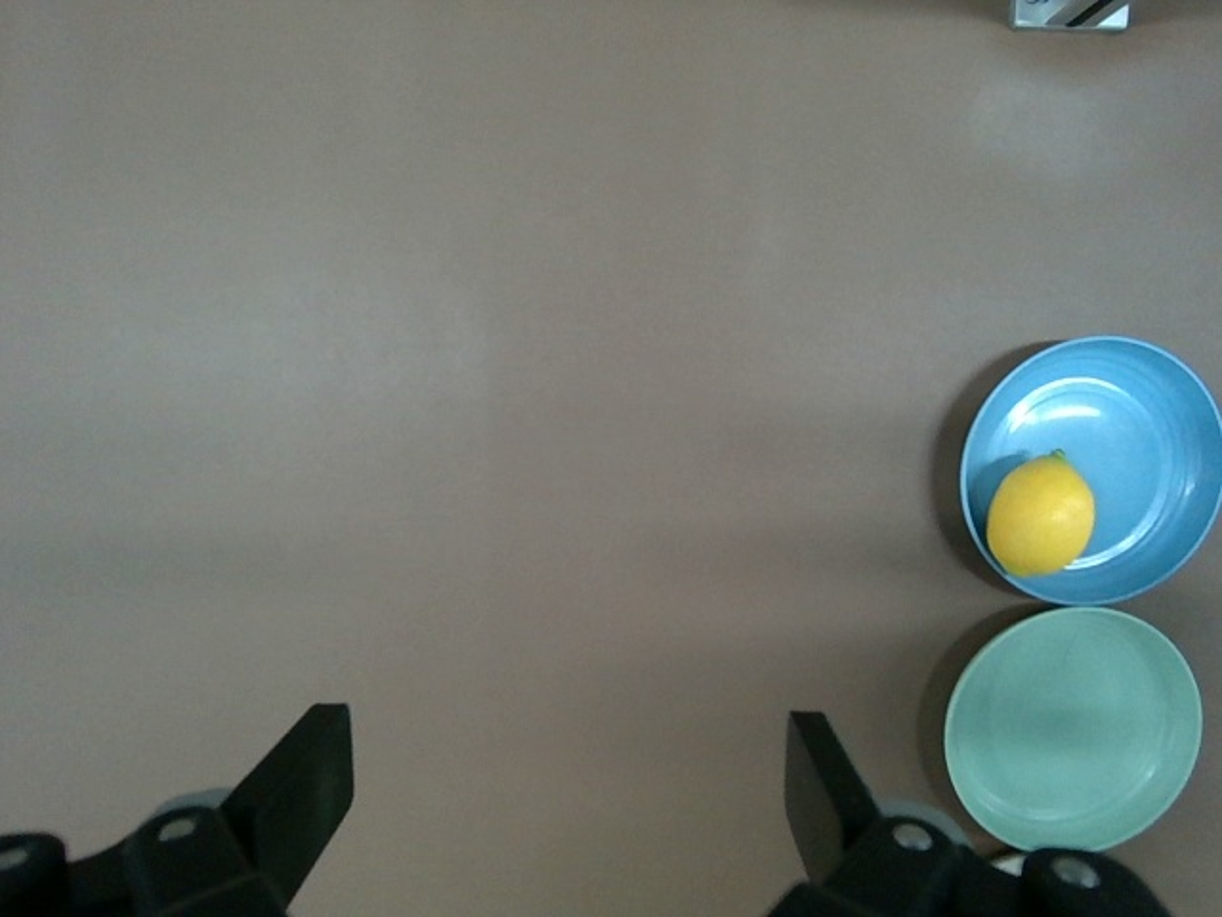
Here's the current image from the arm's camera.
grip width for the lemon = 7.8 cm
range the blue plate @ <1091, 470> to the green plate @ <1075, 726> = 20.0 cm
